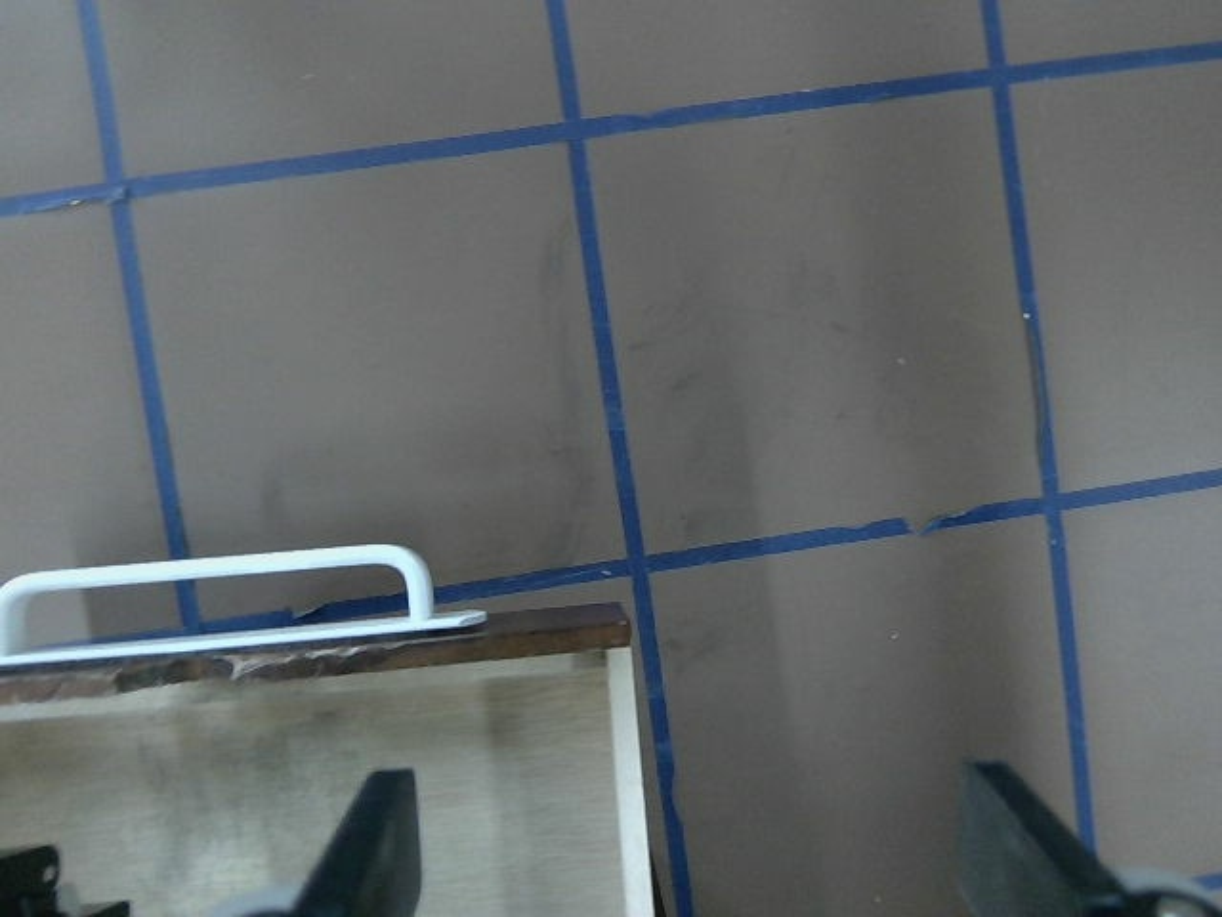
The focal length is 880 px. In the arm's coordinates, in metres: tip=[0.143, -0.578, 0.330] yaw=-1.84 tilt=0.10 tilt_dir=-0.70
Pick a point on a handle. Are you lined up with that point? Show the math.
Handle: pixel (20, 591)
Spot straight below the gripper: (632, 621)
Offset right in the image ≈ -0.236 m
Offset up in the image ≈ 0.011 m
Image right, in the arm's axes = (cos(yaw), sin(yaw)) = (cos(-1.84), sin(-1.84)) = (-0.266, -0.964)
Image up, in the arm's axes = (-sin(yaw), cos(yaw)) = (0.964, -0.266)
Move = offset right · image right + offset up · image up = -0.236 · (-0.266, -0.964) + 0.011 · (0.964, -0.266) = (0.073, 0.225) m
Goal = tip + move = (0.143, -0.578) + (0.073, 0.225) = (0.216, -0.353) m
Distance to move = √(0.073² + 0.225²) = 0.237 m
Lined up (within 0.02 m)? 0.237 ≥ 0.02, so no
